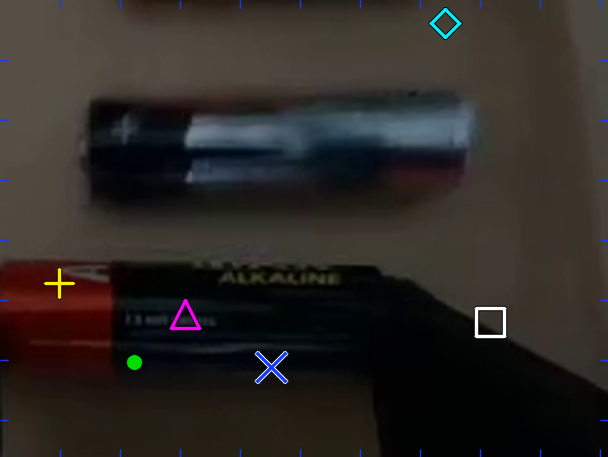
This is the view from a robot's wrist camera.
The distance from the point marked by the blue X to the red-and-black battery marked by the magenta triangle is 1.3 cm.
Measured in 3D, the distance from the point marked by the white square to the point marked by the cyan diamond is 4.2 cm.
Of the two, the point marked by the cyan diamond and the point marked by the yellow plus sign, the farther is the point marked by the cyan diamond.
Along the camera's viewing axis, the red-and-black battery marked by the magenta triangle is 10.0 cm out.
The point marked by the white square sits 11.7 cm from the camera.
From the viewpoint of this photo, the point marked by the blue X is 10.4 cm away.
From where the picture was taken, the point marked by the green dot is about 10.0 cm away.
